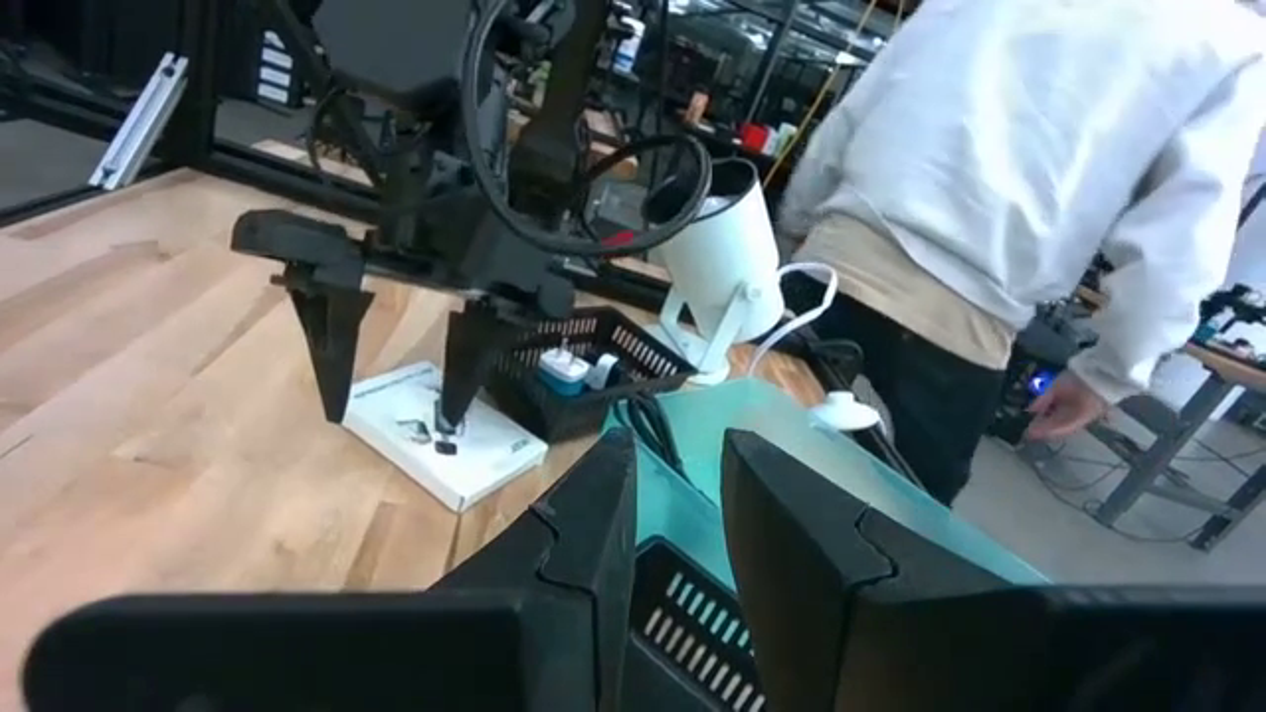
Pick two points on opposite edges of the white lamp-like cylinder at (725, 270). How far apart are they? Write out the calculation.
Physical size ≈ 10.8 cm
Edges: (666, 265), (778, 276)
Apparent size = sqrt((778 - 666)^2 + (276 - 265)^2) = 113 px
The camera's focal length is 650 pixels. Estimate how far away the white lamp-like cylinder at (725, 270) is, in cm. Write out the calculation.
Distance from the camera = focal length * physical size / apparent size = 650 * 10.8 / 113 = 62.1 cm
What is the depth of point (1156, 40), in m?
0.703
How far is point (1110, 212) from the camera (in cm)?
76.2
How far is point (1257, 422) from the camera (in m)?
3.472
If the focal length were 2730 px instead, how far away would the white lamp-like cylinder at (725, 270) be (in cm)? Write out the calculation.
Distance from the camera = focal length * physical size / apparent size = 2730 * 10.8 / 113 = 260.9 cm
